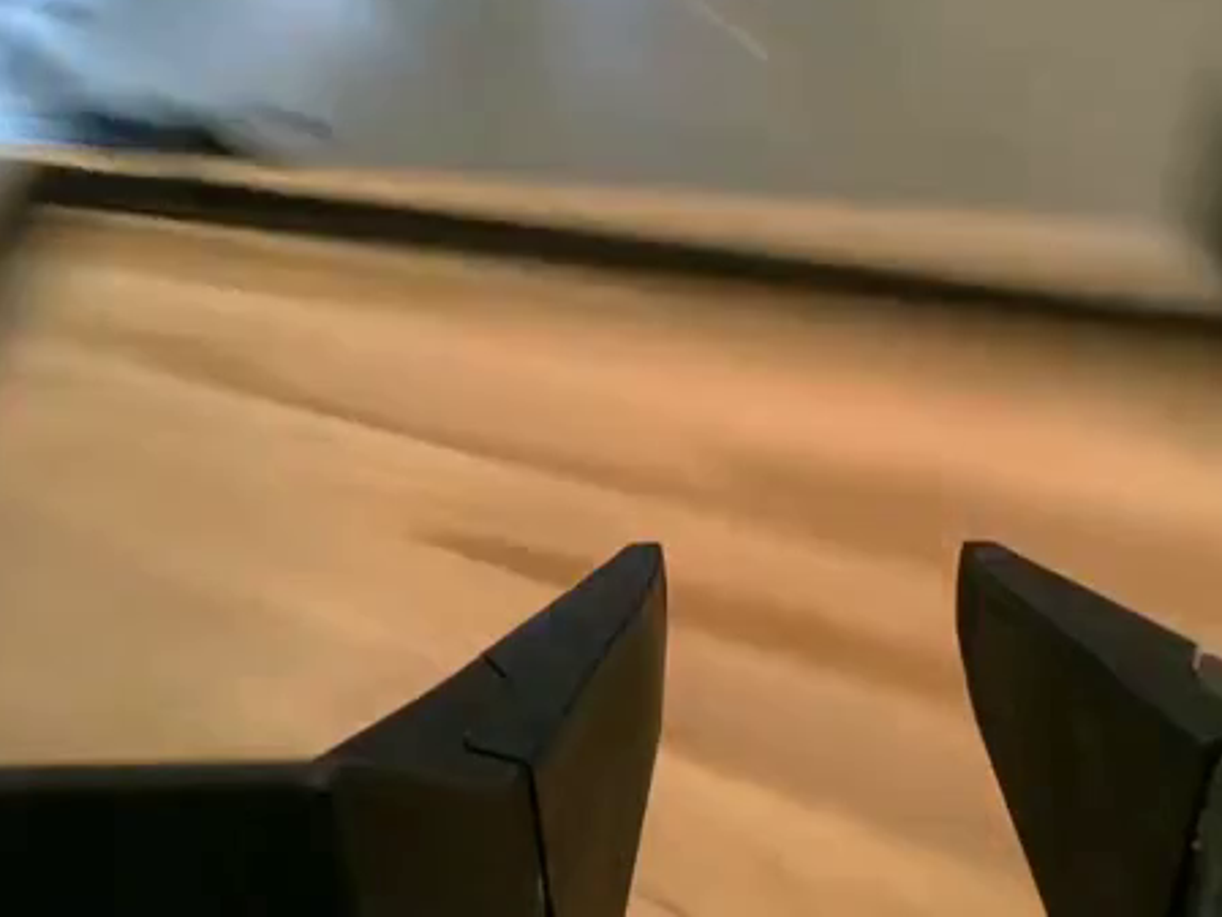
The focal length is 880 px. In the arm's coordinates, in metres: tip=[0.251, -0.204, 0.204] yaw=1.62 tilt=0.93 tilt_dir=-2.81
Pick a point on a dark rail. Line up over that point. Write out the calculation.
Dark rail: pixel (670, 259)
Going straight down, the gripper lands at: (1004, 791)
Offset right in the image ≈ -0.115 m
Offset up in the image ≈ 0.234 m
Image right, in the arm's axes = (cos(yaw), sin(yaw)) = (cos(1.62), sin(1.62)) = (-0.049, 0.999)
Image up, in the arm's axes = (-sin(yaw), cos(yaw)) = (-0.999, -0.049)
Move = offset right · image right + offset up · image up = -0.115 · (-0.049, 0.999) + 0.234 · (-0.999, -0.049) = (-0.228, -0.126) m
Target = tip + move = (0.251, -0.204) + (-0.228, -0.126) = (0.023, -0.330) m
Length of the move = √((-0.228)² + (-0.126)²) = 0.260 m
Lined up to begin with (within 0.02 m)? 0.260 ≥ 0.02, so no
